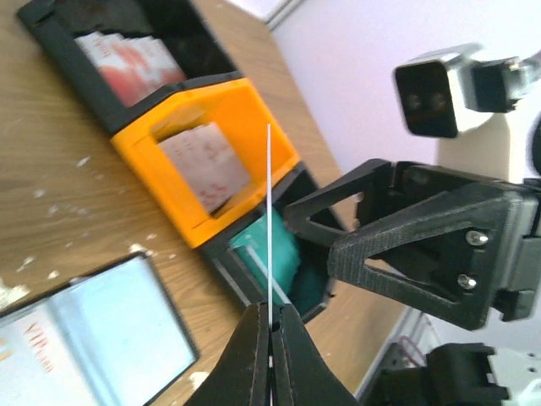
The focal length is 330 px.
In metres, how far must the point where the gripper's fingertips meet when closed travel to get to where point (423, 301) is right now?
0.09

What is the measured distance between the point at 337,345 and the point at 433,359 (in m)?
0.12

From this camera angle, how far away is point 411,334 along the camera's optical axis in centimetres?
63.2

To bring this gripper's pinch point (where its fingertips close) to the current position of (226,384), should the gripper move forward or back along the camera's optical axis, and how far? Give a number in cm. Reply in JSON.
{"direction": "back", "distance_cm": 4.0}

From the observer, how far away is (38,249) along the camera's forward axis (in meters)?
0.23

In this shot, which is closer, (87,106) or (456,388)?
(87,106)

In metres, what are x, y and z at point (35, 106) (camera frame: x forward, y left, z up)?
(0.271, 0.193, 0.082)

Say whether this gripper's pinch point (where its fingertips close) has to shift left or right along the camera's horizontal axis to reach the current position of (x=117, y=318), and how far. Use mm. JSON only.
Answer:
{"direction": "left", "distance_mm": 111}

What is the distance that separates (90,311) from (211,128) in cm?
25.1

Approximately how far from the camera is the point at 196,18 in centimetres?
38.4

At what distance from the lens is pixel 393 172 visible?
8.33 inches

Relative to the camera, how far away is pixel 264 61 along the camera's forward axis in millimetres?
667

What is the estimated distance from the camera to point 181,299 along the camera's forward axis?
11.72 inches

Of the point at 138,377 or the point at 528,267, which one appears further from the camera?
the point at 138,377

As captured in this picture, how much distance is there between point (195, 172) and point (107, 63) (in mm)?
136

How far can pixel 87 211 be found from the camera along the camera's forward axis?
10.52 inches

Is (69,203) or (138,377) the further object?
(69,203)

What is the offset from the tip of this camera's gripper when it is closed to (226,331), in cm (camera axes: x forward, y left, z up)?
(22.4, 4.2, -8.7)

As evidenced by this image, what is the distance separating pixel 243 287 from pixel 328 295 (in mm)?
87

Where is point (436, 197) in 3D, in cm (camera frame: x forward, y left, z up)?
(15.2, -7.7, 0.4)

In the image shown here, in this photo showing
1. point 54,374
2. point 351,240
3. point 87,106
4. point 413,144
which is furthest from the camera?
point 413,144

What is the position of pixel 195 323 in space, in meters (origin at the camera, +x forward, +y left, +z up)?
(0.298, 0.066, -0.105)

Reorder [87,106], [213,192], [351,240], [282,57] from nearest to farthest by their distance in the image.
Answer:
[351,240] → [87,106] → [213,192] → [282,57]

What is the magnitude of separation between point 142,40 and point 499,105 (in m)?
0.38

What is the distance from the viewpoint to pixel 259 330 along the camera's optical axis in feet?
0.25

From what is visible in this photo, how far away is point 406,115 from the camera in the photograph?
0.613ft

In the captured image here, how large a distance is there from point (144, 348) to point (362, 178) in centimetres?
19.7
